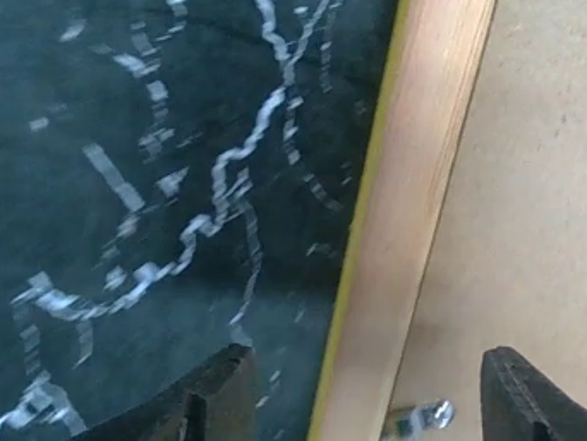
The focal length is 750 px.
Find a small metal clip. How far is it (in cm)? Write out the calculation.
Pixel: (414, 417)
Endpoints: (385, 426), (454, 414)
Span in the image = √((454 - 385)² + (426 - 414)²) = 70 px
Actual span ≈ 1.8 cm
Depth = focal length · actual span / span in the image = 750 · 1.8 / 70 = 19.3 cm
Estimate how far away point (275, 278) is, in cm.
17.8
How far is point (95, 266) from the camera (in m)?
0.174
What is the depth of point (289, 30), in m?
0.151
